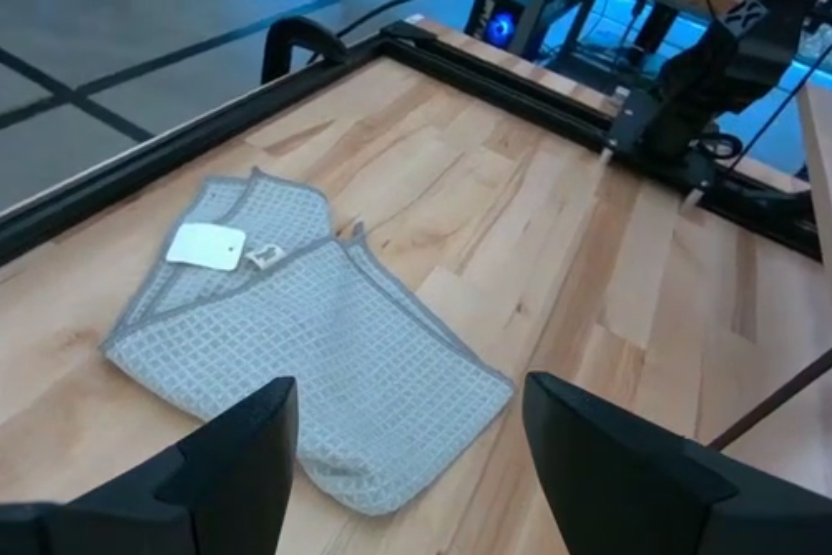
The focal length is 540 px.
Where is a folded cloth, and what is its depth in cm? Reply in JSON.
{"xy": [319, 359], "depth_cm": 32.4}
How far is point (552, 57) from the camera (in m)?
2.818
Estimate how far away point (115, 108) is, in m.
2.063
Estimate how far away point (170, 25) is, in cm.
264.9
